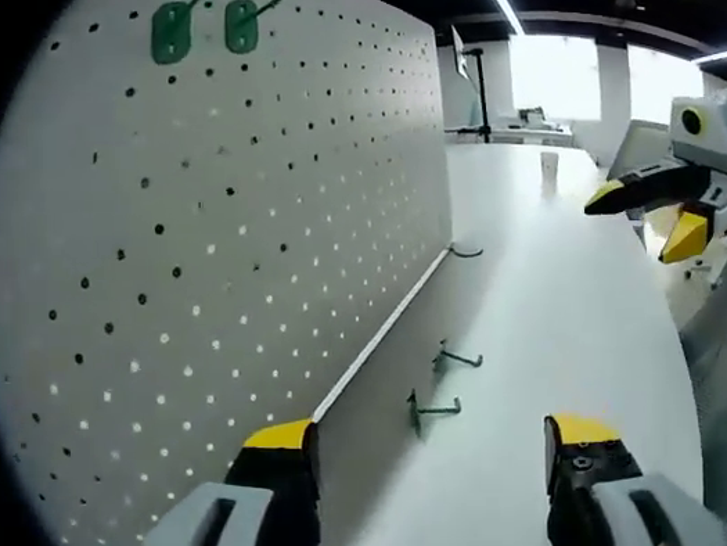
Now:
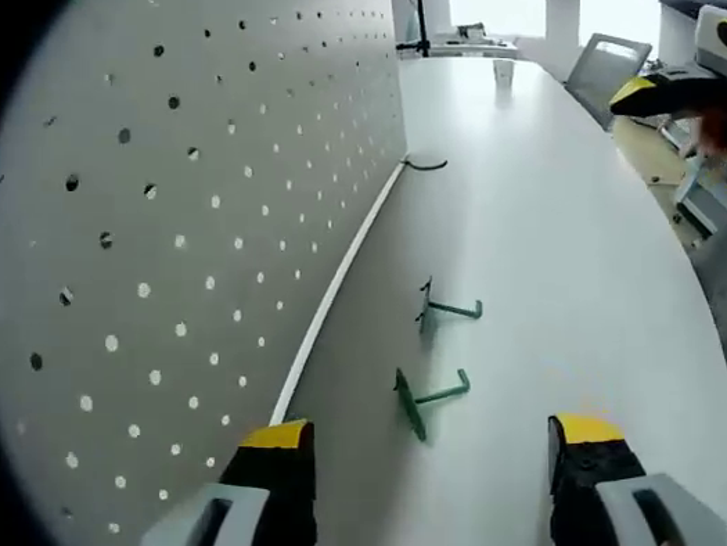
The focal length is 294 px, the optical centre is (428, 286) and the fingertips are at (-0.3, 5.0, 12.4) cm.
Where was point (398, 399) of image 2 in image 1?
[408, 411]
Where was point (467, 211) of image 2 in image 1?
[492, 288]
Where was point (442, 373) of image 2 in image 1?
[443, 403]
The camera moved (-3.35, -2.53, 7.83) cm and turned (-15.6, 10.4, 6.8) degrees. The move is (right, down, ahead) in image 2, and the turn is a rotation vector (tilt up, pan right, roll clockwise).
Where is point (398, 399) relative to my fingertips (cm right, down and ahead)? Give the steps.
In image 1: (408, 411)
Lens distortion: too large to triangulate
Estimated depth ≈ 17.2 cm
Right of the camera ≈ -1.8 cm
Down from the camera ≈ 7.0 cm
From the fingertips = (right, down, depth) − fingertips = (-1.8, 7.0, 17.2) − (-0.3, 5.0, 12.4) = (-1.5, 2.0, 4.8) cm
Would closing now pinch that exact spot? no
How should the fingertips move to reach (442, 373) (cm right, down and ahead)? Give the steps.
In image 1: (443, 403)
Lens distortion: too large to triangulate
Estimated depth ≈ 18.2 cm
Right of the camera ≈ 0.9 cm
Down from the camera ≈ 5.6 cm
From the fingertips = (right, down, depth) − fingertips = (0.9, 5.6, 18.2) − (-0.3, 5.0, 12.4) = (1.2, 0.6, 5.8) cm
Would closing now pinch that exact spot? no
